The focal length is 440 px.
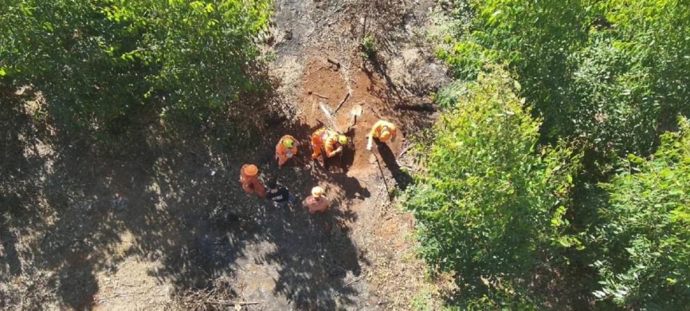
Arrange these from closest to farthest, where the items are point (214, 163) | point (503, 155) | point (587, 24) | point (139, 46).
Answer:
1. point (503, 155)
2. point (587, 24)
3. point (139, 46)
4. point (214, 163)

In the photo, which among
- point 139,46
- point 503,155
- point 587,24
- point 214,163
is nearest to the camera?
point 503,155

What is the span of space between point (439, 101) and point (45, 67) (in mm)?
7261

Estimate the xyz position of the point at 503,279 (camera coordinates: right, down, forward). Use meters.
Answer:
(2.54, 1.99, 7.07)

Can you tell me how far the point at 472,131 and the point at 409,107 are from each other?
202 inches

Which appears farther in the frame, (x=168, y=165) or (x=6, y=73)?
(x=168, y=165)

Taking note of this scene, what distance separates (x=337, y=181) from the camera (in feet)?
33.6

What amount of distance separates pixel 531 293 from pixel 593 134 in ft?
10.7

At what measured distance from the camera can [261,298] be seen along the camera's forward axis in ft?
30.5

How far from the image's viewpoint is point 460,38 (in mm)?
8977

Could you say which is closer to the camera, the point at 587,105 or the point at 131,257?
the point at 587,105

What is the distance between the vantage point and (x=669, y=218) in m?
5.70

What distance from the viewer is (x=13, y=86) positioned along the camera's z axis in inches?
400

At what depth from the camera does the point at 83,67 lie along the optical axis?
8.29m

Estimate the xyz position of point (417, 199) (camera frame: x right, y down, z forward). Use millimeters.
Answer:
(1132, 685, 6898)

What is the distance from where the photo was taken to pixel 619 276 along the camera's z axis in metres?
6.86

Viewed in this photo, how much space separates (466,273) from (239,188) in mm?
5440

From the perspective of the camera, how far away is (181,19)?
7426mm

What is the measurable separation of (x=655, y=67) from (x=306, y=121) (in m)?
6.98

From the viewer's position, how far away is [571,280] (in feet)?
30.7

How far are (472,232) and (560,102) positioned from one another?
9.18 feet

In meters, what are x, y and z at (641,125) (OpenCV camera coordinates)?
(4.88, -0.50, 7.25)
